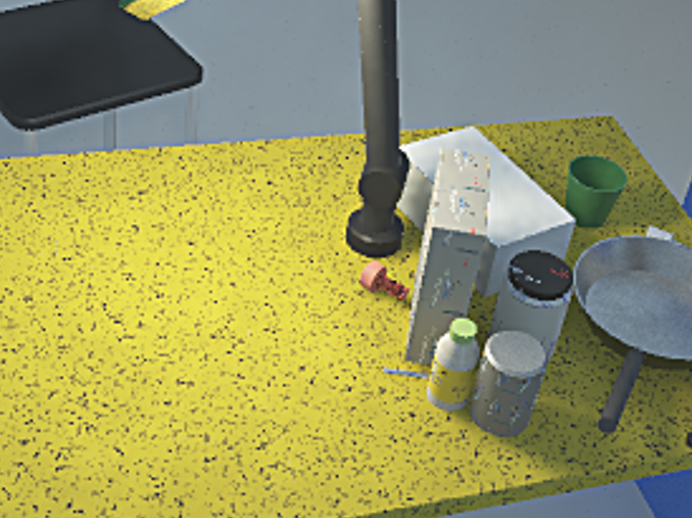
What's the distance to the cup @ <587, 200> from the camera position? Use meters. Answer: Roughly 1.70 meters from the viewpoint.
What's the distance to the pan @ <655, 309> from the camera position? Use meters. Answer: Roughly 1.62 meters from the viewpoint.
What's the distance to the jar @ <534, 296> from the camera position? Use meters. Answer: Roughly 1.43 meters from the viewpoint.
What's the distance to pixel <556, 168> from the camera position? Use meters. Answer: Roughly 1.85 meters from the viewpoint.
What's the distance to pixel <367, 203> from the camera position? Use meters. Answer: Roughly 1.58 meters from the viewpoint.
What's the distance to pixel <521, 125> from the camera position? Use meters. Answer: Roughly 1.93 meters from the viewpoint.
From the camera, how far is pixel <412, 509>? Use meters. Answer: Roughly 1.34 meters.
